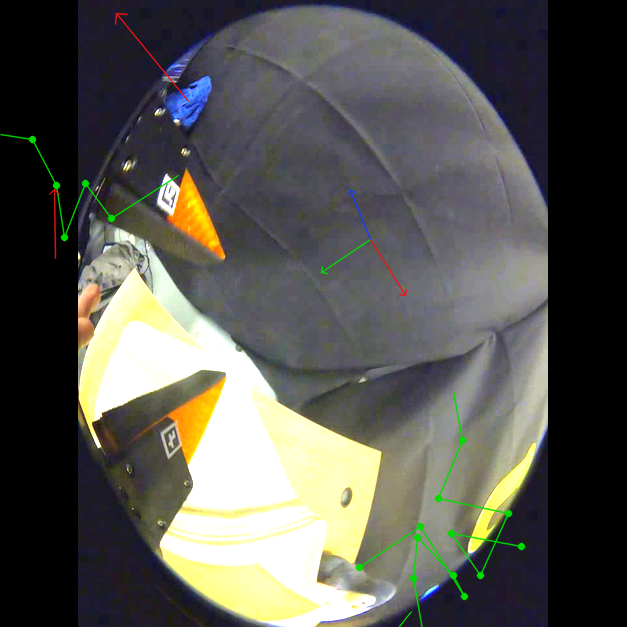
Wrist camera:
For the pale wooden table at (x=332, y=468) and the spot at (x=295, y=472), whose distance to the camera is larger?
the pale wooden table at (x=332, y=468)
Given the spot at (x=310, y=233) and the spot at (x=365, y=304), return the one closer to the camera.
the spot at (x=310, y=233)
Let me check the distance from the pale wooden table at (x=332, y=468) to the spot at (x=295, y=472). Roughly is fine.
12cm
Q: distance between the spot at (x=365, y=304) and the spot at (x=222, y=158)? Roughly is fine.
61cm
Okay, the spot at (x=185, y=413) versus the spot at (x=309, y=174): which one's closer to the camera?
the spot at (x=185, y=413)
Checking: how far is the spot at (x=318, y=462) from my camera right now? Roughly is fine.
37cm
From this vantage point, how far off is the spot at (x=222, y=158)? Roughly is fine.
39cm
